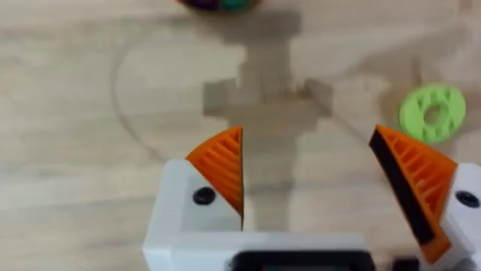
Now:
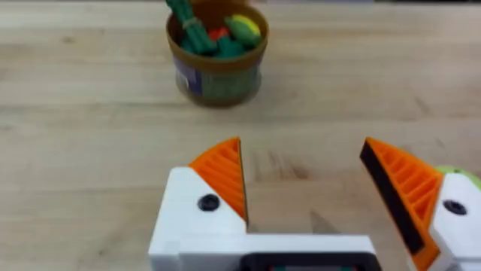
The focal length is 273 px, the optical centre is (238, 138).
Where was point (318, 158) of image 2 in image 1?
[335, 213]
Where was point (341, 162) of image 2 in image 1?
[354, 218]
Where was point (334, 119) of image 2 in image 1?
[349, 182]
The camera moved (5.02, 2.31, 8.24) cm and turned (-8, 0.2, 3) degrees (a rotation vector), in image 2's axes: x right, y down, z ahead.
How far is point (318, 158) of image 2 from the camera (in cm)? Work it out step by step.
In image 1: (335, 213)
Lens distortion: small
Corrected for the turn = (335, 213) rotated by (8, -0.2, -3) degrees = (334, 168)
Parallax in x = 334 - 318 = 16 px
Pixels from centre = 334 - 238 = 96 px
Depth = (focal length * move right - pixels from centre * move ahead) / parallax = (273 * 5.02 - 96 * 8.24) / 16 = (1370.46 - 791.04) / 16 = 579.42 / 16 = 36.2 cm
